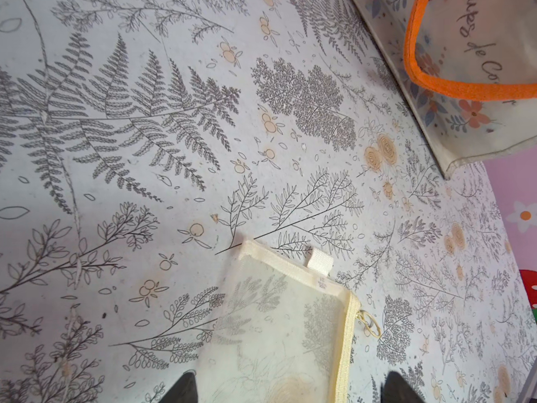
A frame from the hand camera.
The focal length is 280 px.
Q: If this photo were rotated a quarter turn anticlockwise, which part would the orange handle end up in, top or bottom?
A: top
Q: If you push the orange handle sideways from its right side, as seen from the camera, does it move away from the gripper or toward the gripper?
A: toward the gripper
